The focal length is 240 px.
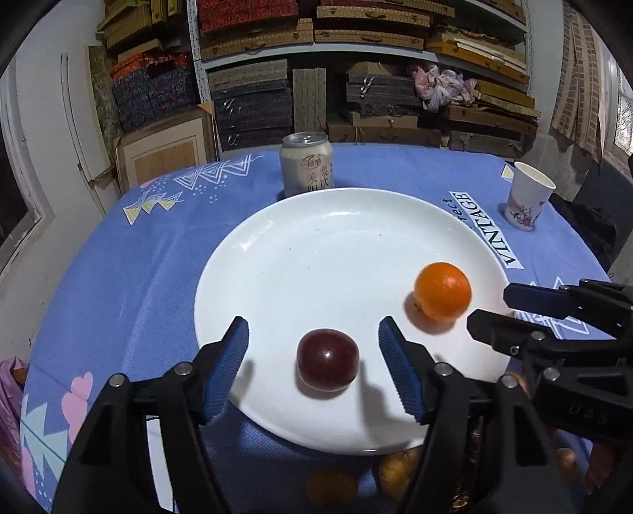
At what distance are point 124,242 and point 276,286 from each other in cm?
26.5

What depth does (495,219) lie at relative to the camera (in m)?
0.270

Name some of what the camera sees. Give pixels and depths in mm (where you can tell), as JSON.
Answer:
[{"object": "drink can", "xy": [307, 163], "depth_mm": 255}, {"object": "paper cup", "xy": [527, 201]}, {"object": "dark red plum", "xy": [328, 365], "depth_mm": 119}, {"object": "white plate", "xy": [336, 256], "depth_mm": 230}, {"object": "orange", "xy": [442, 290], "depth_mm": 146}]

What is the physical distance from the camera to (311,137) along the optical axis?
0.860 feet

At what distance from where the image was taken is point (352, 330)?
0.568ft

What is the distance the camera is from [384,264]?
0.718 ft

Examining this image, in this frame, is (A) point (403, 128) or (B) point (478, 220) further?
(A) point (403, 128)

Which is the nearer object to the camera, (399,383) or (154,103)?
(399,383)

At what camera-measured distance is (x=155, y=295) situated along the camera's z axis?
214mm

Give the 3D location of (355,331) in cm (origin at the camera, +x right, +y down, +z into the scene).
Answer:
(3.2, 5.3, 17.2)

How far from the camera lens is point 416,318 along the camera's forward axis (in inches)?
6.90

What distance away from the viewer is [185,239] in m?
0.276

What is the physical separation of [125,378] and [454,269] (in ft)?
0.639

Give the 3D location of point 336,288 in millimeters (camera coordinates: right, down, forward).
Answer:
(20, 24, 203)

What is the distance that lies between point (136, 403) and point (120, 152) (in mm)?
1473

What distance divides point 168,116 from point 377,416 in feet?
4.600

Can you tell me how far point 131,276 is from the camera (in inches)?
9.23

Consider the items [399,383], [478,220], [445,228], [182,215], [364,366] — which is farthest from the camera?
[182,215]
